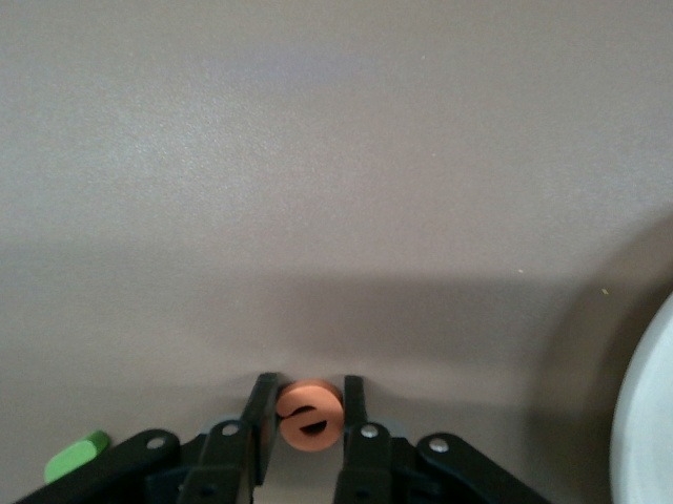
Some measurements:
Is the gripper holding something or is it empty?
The gripper appears to be holding something between its fingers.

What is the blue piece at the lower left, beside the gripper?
It's green, not blue; it looks like a rounded piece.

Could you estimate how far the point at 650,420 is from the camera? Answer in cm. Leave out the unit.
13.6

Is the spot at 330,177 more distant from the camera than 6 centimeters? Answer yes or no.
yes

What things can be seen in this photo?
A black gripper, a round orange piece, a green rounded piece and part of a white round object are on or above a plain greyish surface.

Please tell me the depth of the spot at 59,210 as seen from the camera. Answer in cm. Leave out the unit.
15.8

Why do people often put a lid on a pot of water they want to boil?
It traps heat, so the water boils sooner.

